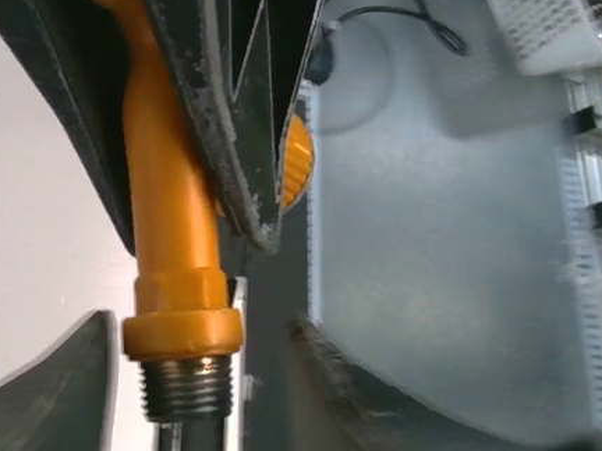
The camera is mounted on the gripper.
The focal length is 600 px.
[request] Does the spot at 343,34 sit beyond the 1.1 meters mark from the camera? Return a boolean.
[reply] false
